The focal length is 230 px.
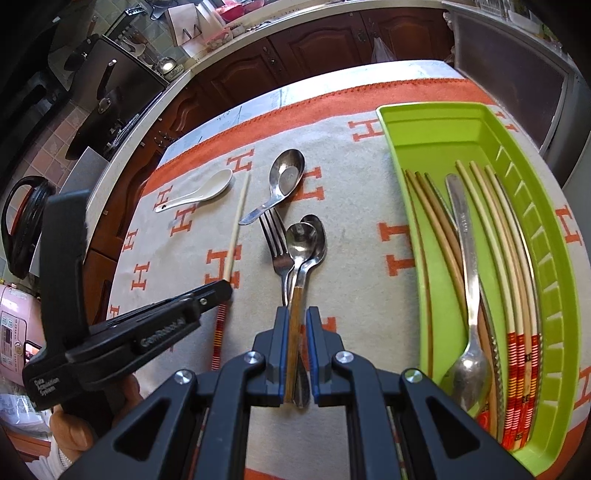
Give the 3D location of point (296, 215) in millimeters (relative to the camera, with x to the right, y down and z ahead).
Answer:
(0, -36, 206)

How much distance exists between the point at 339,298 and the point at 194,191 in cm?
26.1

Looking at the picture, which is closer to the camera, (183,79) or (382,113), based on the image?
(382,113)

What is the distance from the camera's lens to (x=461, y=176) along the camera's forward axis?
0.492 feet

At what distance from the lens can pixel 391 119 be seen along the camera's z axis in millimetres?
166

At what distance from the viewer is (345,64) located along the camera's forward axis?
2.110 feet

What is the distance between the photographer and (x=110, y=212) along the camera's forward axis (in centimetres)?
39.6

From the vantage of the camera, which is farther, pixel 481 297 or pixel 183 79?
pixel 183 79

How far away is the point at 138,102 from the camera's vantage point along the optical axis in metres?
0.612

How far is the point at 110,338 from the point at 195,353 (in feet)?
0.448

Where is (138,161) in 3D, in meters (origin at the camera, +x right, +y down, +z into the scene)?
(-0.433, -0.255, 0.471)

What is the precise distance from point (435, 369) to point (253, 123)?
38.4 centimetres

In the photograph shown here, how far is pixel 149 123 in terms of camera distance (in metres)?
0.479

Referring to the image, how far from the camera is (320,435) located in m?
0.122

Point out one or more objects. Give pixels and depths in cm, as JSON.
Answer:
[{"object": "steel spoon", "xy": [301, 244], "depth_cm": 18.0}, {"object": "lime-green plastic tray", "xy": [436, 129], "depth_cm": 16.1}, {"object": "steel fork", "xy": [275, 240], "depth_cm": 19.1}]

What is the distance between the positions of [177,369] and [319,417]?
0.154 meters

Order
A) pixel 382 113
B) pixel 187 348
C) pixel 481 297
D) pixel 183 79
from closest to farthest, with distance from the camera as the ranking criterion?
pixel 481 297, pixel 382 113, pixel 187 348, pixel 183 79

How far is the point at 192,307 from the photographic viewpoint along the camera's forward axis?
10.9cm
